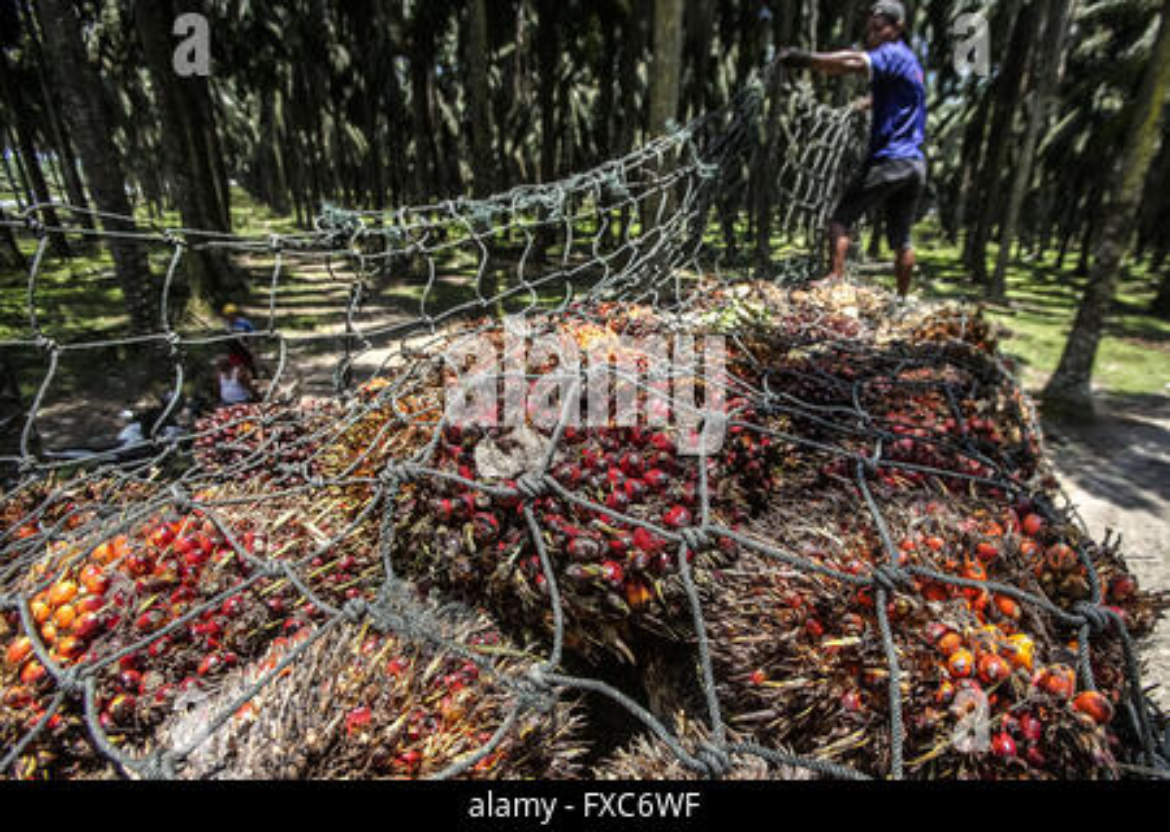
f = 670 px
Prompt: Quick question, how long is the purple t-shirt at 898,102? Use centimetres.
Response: 66.8 cm

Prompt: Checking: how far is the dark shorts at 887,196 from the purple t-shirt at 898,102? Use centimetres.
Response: 52.3 cm

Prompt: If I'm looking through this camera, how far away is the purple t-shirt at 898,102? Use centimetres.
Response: 393.7 cm

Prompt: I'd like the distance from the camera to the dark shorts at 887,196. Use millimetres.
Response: 4130 mm

